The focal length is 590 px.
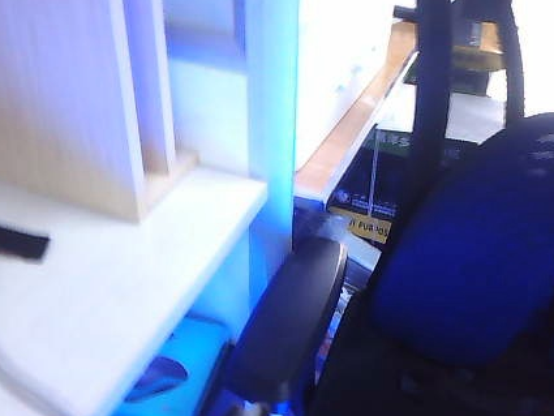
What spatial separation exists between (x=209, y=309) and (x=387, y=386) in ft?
0.867

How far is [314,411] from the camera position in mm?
744

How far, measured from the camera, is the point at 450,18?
2.378 ft

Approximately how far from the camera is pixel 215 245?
58.1 centimetres

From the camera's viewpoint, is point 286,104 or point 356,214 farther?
point 356,214

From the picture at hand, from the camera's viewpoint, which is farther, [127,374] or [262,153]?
[262,153]

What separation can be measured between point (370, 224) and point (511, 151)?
2.486 ft

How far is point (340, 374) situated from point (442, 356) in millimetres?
142

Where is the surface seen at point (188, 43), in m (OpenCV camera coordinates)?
(-0.092, -0.170, 0.612)

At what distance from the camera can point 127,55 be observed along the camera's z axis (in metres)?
0.510

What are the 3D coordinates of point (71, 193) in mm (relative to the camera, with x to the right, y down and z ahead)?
(-208, -15, 613)

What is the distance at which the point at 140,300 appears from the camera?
519mm

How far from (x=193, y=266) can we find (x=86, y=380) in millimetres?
140

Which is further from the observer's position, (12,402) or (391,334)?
(391,334)

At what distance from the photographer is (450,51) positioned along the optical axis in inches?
28.72

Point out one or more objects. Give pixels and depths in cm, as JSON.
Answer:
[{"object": "armrest", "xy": [292, 318], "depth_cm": 63.4}]

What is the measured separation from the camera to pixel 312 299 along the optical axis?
659 millimetres

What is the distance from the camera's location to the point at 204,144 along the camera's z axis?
67.5 centimetres
